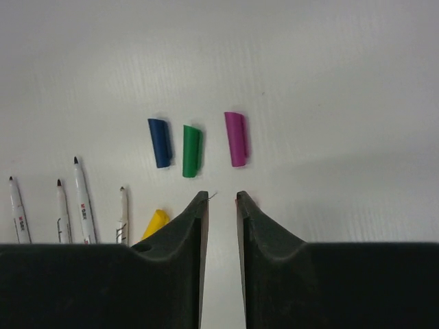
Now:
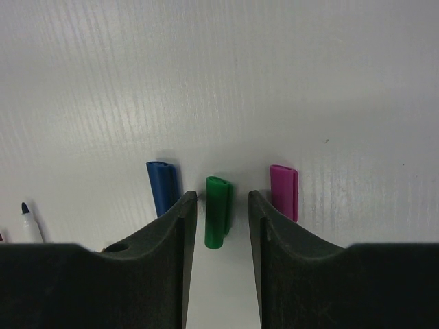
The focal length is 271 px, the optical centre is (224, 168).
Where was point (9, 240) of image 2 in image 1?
[65, 187]
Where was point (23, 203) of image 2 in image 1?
[75, 157]
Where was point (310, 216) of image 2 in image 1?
[258, 149]
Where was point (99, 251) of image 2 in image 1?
[119, 190]
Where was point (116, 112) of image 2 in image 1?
[131, 88]
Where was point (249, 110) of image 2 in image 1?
[209, 77]
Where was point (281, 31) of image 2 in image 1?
[224, 25]
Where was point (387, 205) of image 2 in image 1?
[312, 135]
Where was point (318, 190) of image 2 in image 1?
[261, 128]
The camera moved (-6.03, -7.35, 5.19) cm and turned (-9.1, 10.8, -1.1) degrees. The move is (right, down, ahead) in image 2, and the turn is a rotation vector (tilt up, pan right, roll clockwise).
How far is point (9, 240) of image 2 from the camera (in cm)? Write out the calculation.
Match in image 1: (65, 187)
Lens distortion: small
Corrected for the turn = (65, 187) rotated by (9.1, -10.8, 1.1) degrees = (-14, 139)
Disparity in y = 139 - 240 = -101 px
Pixels from centre = 139 - 168 = -29 px
Depth = (focal length * move down - pixels from centre * move ahead) / disparity = (271 * (-7.35) - (-29) * 5.19) / (-101) = (-1991.85 - (-150.51)) / (-101) = -1841.34 / (-101) = 18.2 cm
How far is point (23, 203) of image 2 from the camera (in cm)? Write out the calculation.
Match in image 1: (75, 157)
Lens distortion: small
Corrected for the turn = (75, 157) rotated by (9.1, -10.8, 1.1) degrees = (-4, 105)
Disparity in y = 105 - 203 = -98 px
Pixels from centre = 105 - 168 = -63 px
Depth = (focal length * move down - pixels from centre * move ahead) / disparity = (271 * (-7.35) - (-63) * 5.19) / (-98) = (-1991.85 - (-326.97)) / (-98) = -1664.88 / (-98) = 17.0 cm
